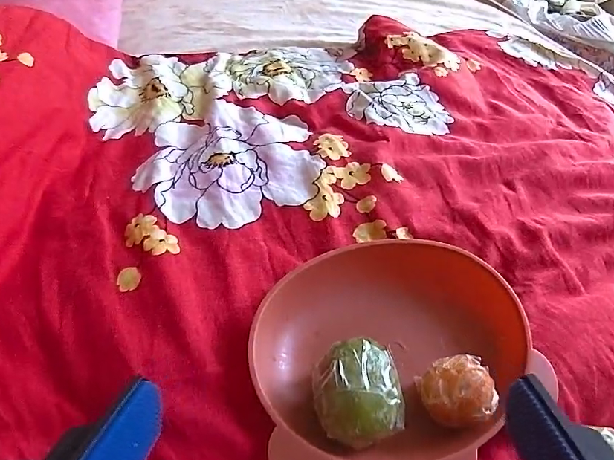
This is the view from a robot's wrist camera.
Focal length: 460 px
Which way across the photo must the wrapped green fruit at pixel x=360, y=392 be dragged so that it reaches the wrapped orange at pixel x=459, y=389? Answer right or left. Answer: Right
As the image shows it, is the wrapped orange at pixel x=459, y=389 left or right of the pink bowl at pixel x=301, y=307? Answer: Right
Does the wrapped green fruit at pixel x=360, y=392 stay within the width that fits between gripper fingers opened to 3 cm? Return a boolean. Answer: False
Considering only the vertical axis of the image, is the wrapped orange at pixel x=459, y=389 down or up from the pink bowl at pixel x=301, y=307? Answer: Down
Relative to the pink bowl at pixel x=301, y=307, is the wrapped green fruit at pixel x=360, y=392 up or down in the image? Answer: Down
